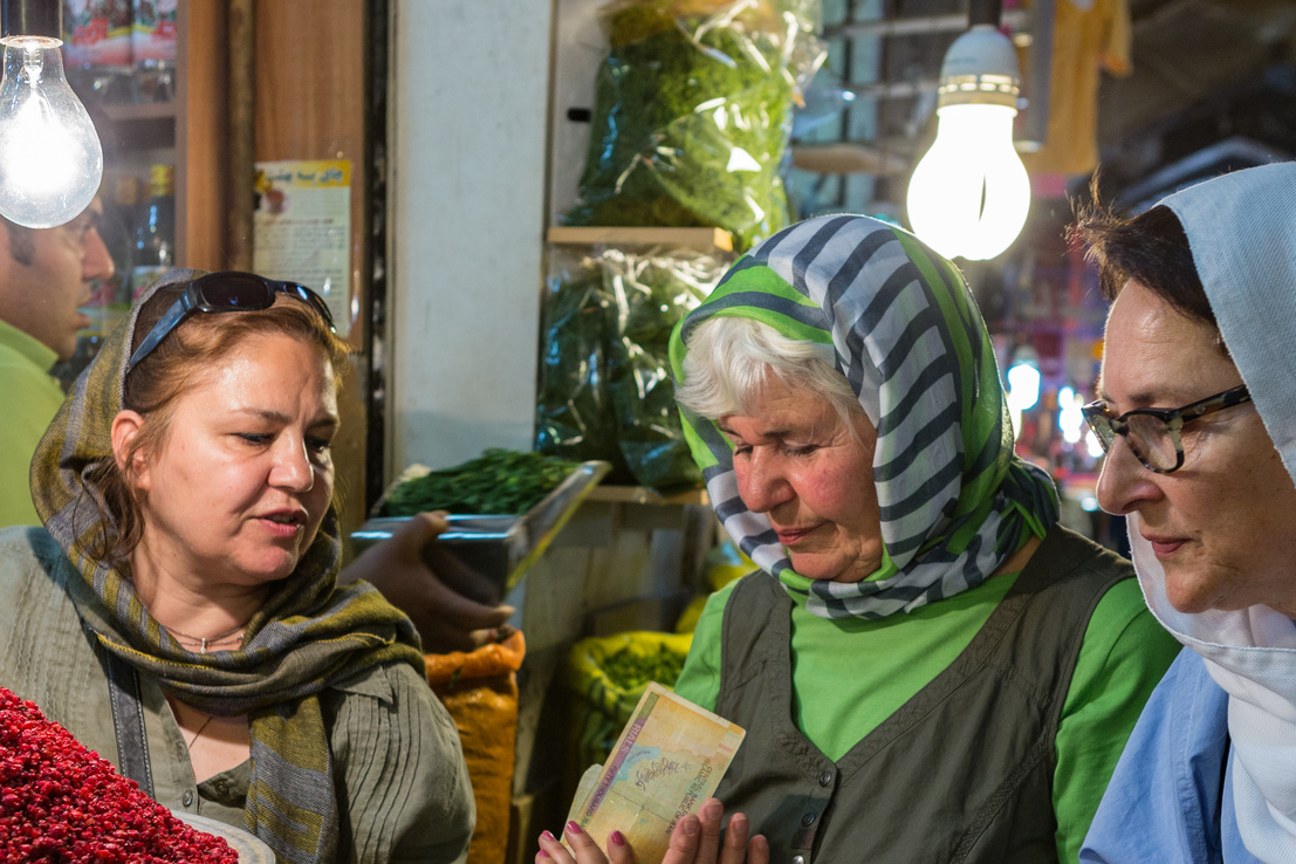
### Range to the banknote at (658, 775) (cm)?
The depth is 159.1 centimeters.

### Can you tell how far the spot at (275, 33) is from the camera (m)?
It's about 2.587 meters away.

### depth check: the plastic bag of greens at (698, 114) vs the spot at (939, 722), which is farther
That's the plastic bag of greens at (698, 114).

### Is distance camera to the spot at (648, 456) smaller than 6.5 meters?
yep

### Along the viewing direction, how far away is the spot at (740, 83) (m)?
Somewhere near 2.712 meters.

